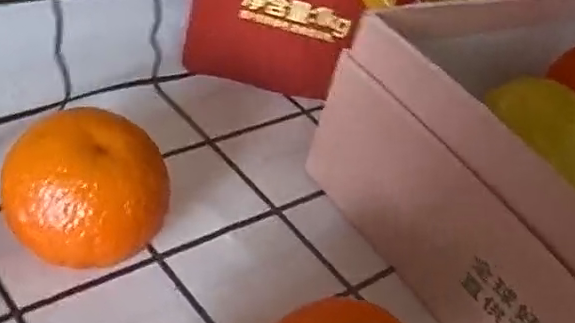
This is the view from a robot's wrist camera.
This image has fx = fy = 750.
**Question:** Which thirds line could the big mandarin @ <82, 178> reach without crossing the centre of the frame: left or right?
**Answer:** Left.

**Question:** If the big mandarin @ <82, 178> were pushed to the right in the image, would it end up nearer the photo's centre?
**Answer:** Yes.

